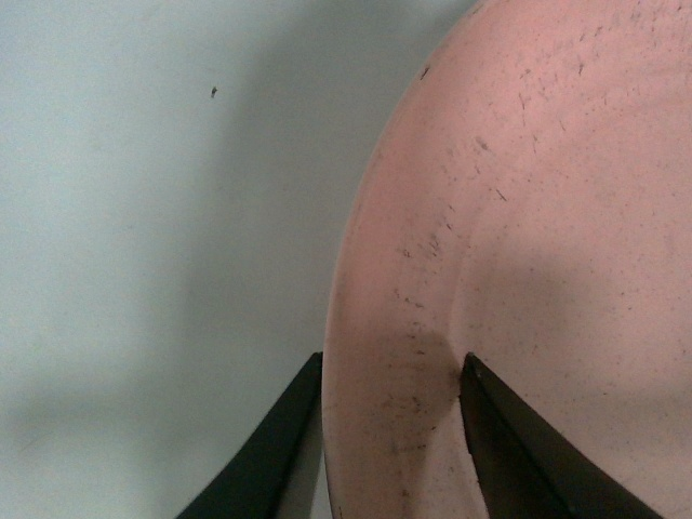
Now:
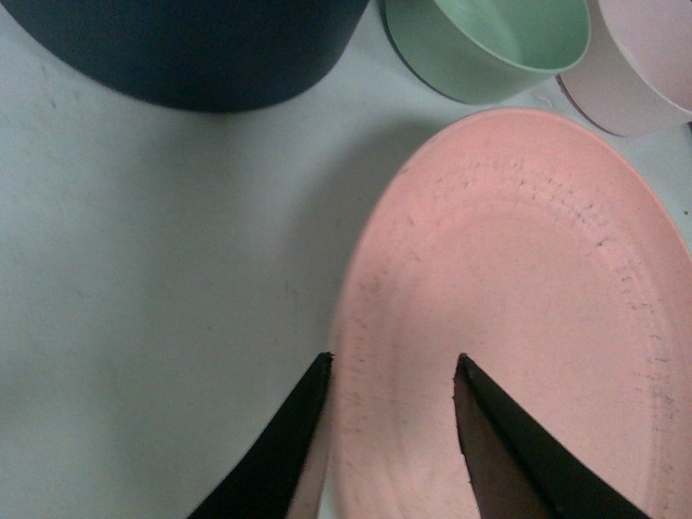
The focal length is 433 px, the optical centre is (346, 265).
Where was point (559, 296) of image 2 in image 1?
out of view
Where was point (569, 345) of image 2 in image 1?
out of view
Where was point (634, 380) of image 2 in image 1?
out of view
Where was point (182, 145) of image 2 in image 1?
out of view
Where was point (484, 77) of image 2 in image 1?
out of view
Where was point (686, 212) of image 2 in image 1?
out of view
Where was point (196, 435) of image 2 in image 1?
out of view
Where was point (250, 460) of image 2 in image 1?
on the gripper
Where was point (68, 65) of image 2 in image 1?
out of view
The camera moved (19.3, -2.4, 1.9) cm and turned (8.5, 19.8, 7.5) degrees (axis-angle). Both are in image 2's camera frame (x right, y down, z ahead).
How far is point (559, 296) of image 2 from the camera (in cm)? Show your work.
In image 1: out of view, so can't triangulate
Depth by eye ≈ 21.3 cm
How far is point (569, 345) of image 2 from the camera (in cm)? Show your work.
In image 1: out of view, so can't triangulate
Depth by eye ≈ 20.7 cm
